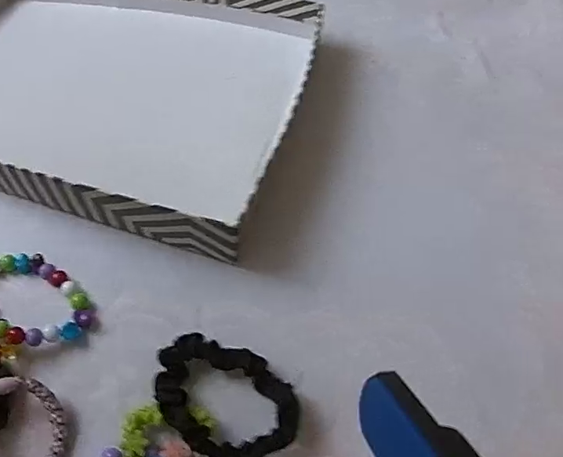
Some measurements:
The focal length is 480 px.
Taking depth into account, what's the distance between the surface at <54, 72> and the surface at <216, 223>?
=> 21.6 centimetres
The surface at <155, 102> farther than the surface at <301, 355> by?
=> 8.8 centimetres
Estimate depth: the surface at <216, 223>.
=> 22.8 centimetres
Tell me the distance from the viewpoint to the surface at <54, 72>.
=> 33.4 centimetres
Estimate depth: the surface at <503, 449>.
=> 21.2 centimetres
